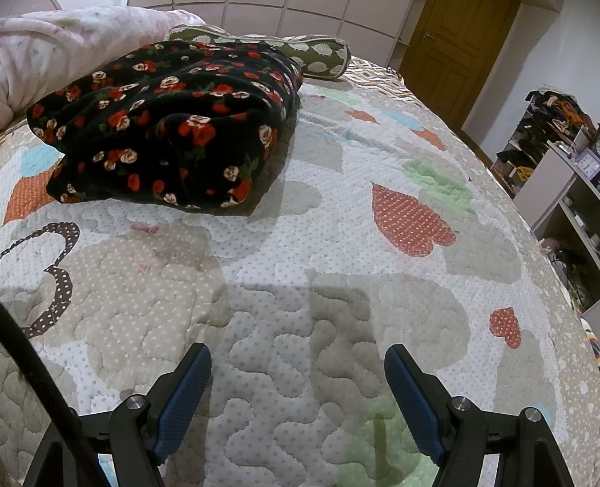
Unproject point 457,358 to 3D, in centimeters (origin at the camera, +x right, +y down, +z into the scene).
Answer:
(10.4, 7.3, 14.7)

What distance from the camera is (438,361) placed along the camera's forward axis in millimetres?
144

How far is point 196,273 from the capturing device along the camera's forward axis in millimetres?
149

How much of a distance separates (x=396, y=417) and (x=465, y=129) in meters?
3.36

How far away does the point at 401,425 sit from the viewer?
0.373ft

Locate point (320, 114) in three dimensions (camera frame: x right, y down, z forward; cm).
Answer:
(2.9, -18.8, 36.5)

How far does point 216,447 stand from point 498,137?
10.004 feet

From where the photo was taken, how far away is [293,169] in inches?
9.57

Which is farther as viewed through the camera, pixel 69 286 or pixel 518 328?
pixel 518 328

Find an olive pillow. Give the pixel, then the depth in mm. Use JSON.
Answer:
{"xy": [320, 56], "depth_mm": 492}

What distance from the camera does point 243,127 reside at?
0.501 feet

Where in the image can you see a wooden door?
(458,52)

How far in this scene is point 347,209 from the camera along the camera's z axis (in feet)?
0.72

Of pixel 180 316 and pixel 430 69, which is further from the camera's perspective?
pixel 430 69

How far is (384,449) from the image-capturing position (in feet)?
0.34

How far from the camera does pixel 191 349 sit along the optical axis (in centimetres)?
10.0

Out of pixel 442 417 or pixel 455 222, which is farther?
pixel 455 222

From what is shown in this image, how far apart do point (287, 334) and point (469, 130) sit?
3.31 meters

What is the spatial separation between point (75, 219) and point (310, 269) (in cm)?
18.3
